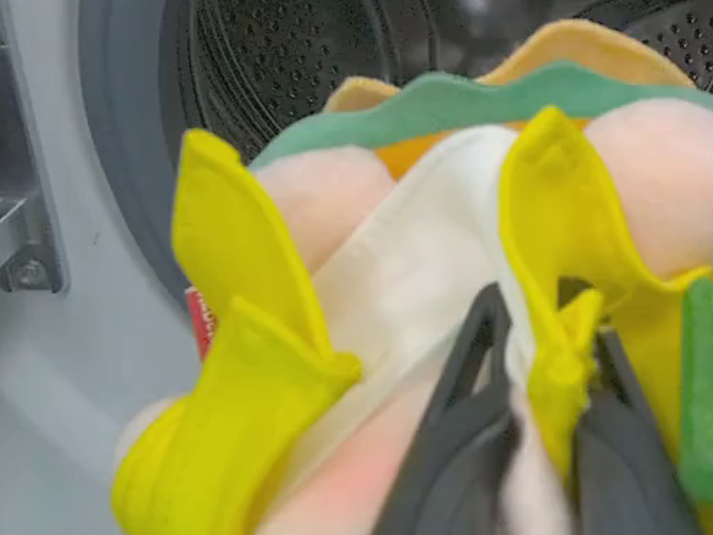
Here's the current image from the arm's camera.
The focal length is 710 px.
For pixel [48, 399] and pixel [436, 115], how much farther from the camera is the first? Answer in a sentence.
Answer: Compared with pixel [436, 115], pixel [48, 399] is farther from the lens by 205 millimetres.
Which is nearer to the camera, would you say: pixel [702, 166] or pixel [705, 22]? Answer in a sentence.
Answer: Comparing pixel [702, 166] with pixel [705, 22], the nearer to the camera is pixel [702, 166].
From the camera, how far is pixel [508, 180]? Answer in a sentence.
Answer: From the viewpoint of this photo, pixel [508, 180] is 90 millimetres away.
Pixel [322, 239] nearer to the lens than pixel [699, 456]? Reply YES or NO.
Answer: NO
